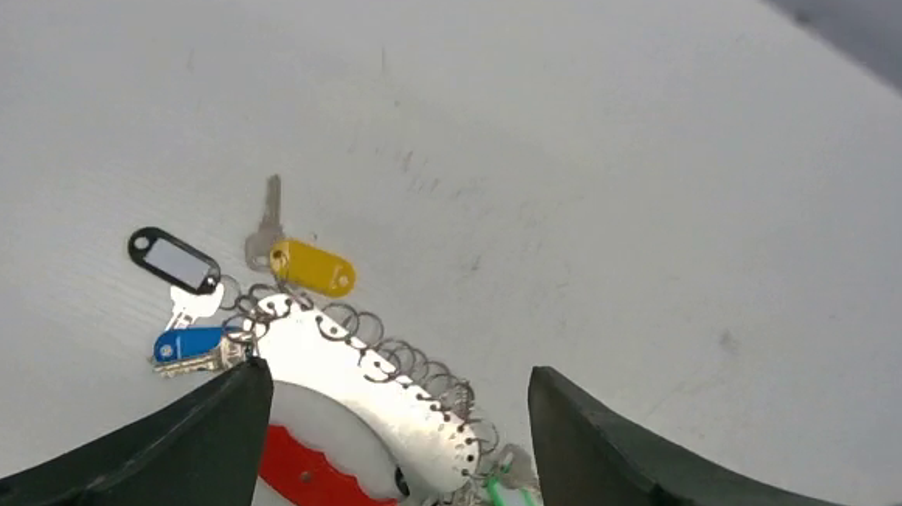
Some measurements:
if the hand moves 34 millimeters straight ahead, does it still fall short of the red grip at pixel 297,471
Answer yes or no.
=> Yes.
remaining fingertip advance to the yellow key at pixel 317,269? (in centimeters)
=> 14.5 centimeters.
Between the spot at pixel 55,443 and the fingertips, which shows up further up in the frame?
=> The fingertips.
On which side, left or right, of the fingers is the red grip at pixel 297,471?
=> Left.
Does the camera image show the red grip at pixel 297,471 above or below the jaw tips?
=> Below.
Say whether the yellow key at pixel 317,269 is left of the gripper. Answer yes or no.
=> Yes.
